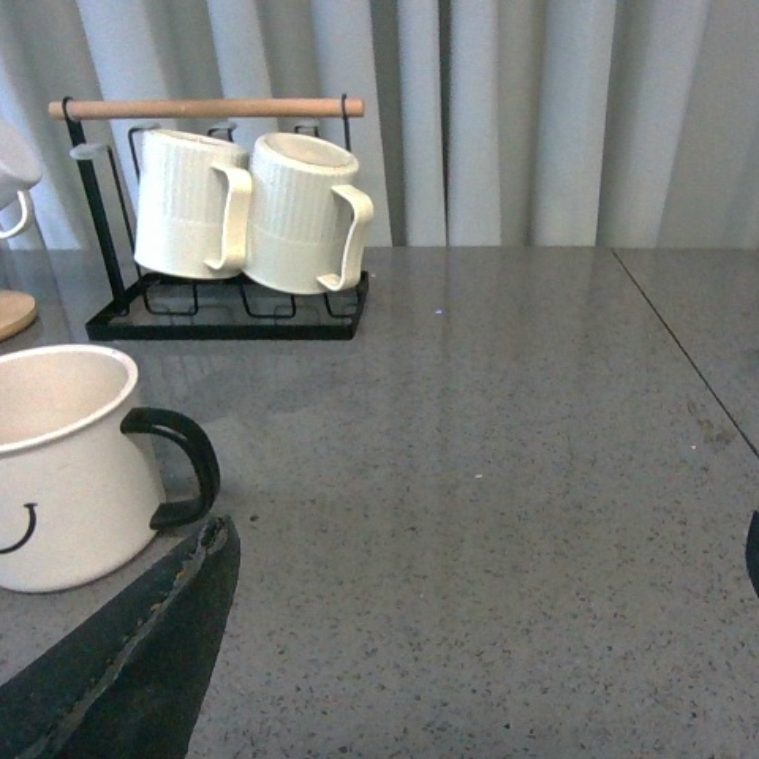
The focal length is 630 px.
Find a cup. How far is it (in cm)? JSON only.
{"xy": [35, 467], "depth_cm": 25.2}
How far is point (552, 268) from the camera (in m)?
0.68
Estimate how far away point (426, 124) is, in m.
0.68
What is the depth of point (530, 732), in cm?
23.2
